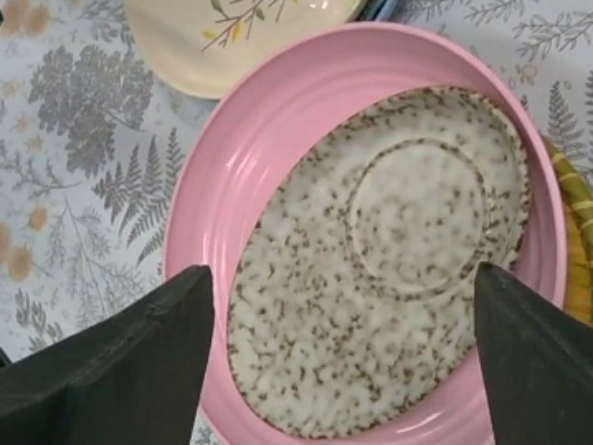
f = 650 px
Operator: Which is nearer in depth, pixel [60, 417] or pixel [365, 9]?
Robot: pixel [60, 417]
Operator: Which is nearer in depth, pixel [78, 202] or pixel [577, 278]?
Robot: pixel [577, 278]
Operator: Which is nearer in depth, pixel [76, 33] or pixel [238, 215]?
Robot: pixel [238, 215]
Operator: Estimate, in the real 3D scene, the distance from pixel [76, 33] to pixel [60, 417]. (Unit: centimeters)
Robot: 54.1
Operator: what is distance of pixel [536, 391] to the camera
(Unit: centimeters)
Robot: 9.7
